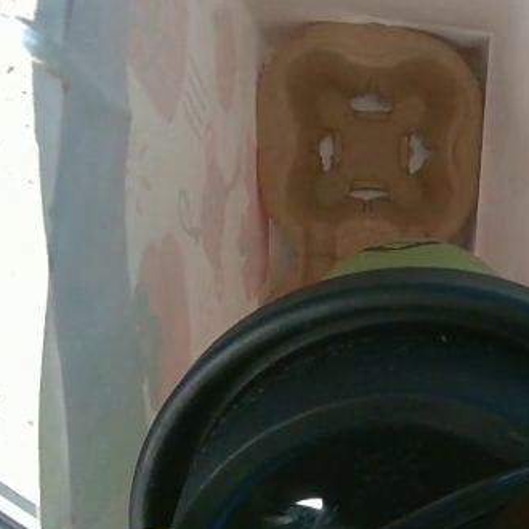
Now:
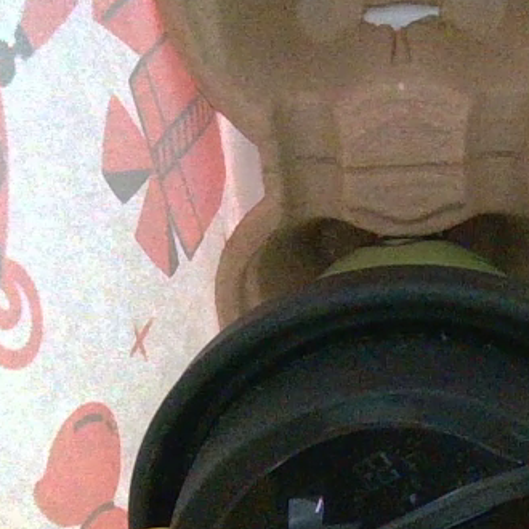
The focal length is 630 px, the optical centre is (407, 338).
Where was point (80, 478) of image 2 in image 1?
hidden
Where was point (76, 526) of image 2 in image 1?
hidden
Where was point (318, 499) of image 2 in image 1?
moved
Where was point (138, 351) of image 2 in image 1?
hidden
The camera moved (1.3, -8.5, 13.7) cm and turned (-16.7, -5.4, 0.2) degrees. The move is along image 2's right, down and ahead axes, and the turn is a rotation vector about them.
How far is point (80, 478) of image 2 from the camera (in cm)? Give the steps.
Same point in image 1: hidden, so can't triangulate
Estimated depth ≈ 11.3 cm
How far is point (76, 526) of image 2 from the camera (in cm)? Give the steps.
Same point in image 1: hidden, so can't triangulate
Estimated depth ≈ 11.1 cm
